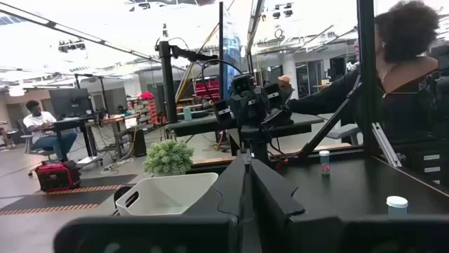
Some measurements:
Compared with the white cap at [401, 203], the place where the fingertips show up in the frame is higher.
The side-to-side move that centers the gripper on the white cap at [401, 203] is 259 mm right.
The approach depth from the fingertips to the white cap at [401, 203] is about 191 mm.
